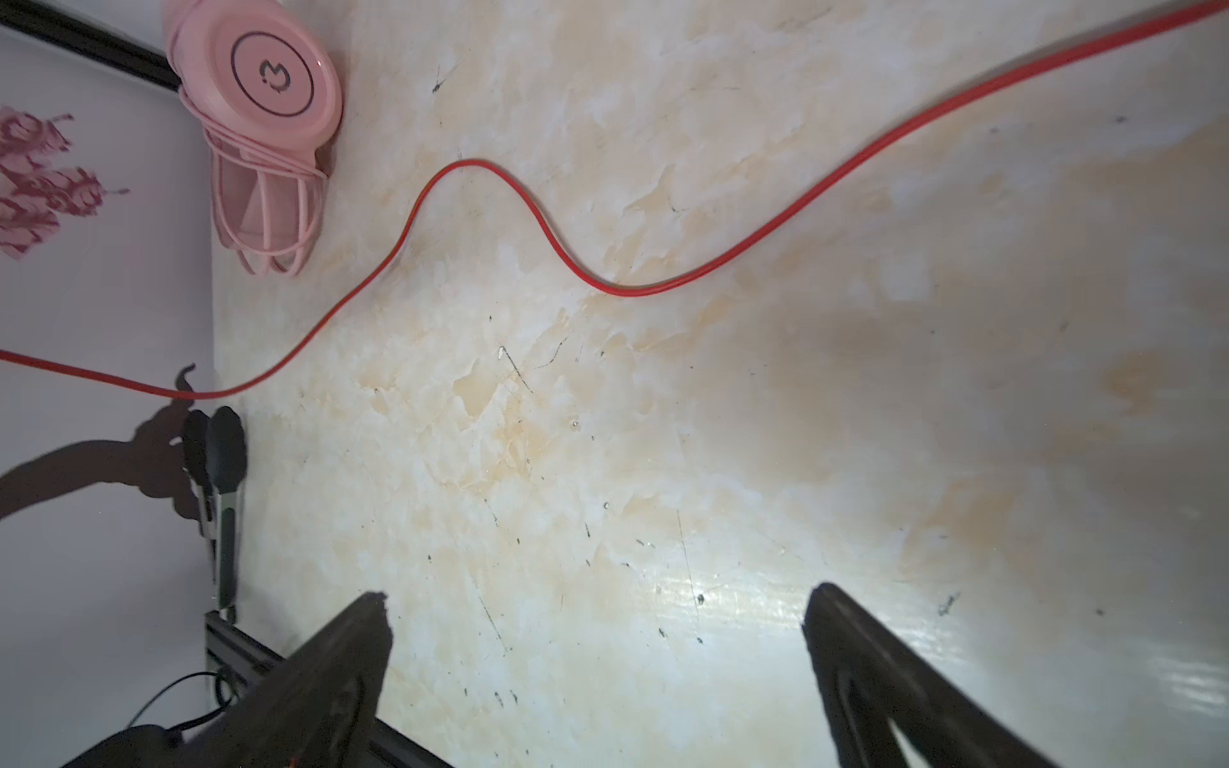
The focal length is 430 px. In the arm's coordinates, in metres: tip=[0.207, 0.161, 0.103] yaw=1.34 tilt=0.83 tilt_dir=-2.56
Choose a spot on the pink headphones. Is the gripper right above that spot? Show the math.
Pink headphones: at (266, 80)
Where the gripper would land: (740, 515)
Gap right in the picture: about -0.323 m
Gap up in the picture: about 0.264 m
Picture right, in the arm's axes = (cos(yaw), sin(yaw)) = (cos(1.34), sin(1.34)) = (0.229, 0.973)
Picture up, in the arm's axes = (-sin(yaw), cos(yaw)) = (-0.973, 0.229)
Move = gap right * picture right + gap up * picture up = -0.323 * (0.229, 0.973) + 0.264 * (-0.973, 0.229) = (-0.331, -0.254) m
Target = tip + move = (0.207, 0.161) + (-0.331, -0.254) = (-0.124, -0.093) m
Distance to move = sqrt((-0.331)^2 + (-0.254)^2) = 0.417 m
Lined up (within 0.02 m)? 0.417 >= 0.02, so no
